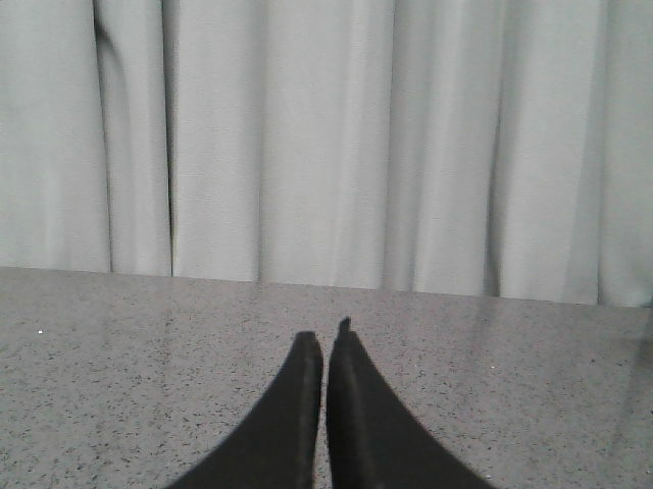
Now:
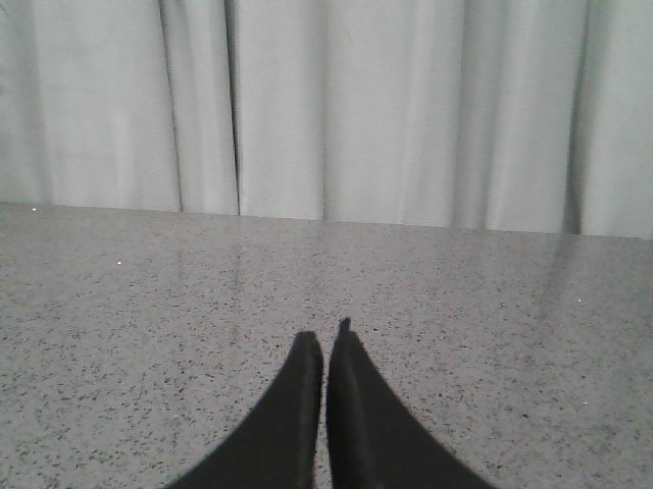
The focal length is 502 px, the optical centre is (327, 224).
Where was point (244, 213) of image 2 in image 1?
[177, 275]
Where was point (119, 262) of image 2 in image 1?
[40, 331]
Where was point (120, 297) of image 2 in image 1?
[38, 373]
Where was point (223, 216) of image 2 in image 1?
[155, 277]
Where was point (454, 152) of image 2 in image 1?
[383, 219]
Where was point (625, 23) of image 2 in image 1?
[532, 109]
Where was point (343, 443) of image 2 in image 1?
on the gripper
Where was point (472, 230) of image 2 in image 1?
[400, 293]
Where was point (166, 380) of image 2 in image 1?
[79, 467]
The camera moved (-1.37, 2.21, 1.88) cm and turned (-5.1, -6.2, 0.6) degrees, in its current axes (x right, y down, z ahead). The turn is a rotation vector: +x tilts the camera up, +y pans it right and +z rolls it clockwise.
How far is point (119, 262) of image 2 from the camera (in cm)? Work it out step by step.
In image 1: (40, 331)
Lens distortion: small
Without the rotation = (40, 331) rotated by (5.1, 6.2, -0.6) degrees = (112, 283)
Parallax in y = 283 - 262 = 21 px
Pixels from centre = 283 - 224 = 59 px
Depth = (focal length · move down - pixels from centre · move ahead) / parallax = (502 · 2.21 - 59 · 1.88) / 21 = (1109.42 - 110.92) / 21 = 998.5 / 21 = 47.5 cm
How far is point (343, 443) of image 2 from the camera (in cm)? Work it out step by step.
In image 1: it moves with the camera, so can't triangulate
Depth ≈ 8.3 cm
